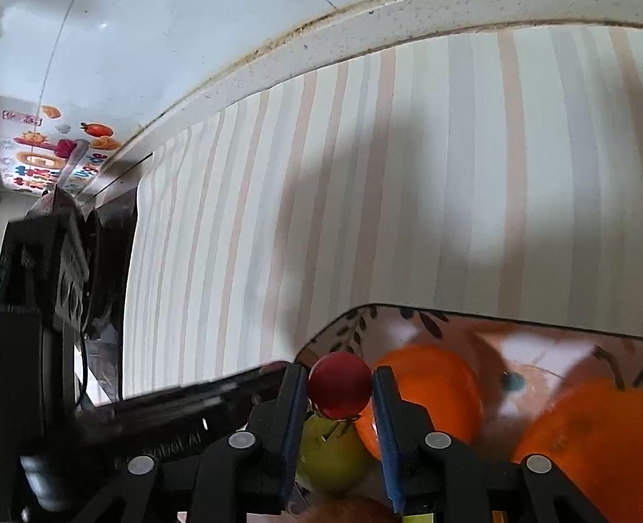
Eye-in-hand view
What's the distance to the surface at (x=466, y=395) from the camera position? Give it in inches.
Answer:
5 in
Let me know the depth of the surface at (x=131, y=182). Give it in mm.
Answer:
574 mm
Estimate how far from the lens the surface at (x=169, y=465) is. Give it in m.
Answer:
0.07 m
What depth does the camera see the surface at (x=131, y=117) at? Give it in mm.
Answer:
420 mm
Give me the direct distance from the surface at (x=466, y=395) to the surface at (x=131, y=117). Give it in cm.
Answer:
53 cm
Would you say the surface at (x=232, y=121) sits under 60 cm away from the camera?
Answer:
yes
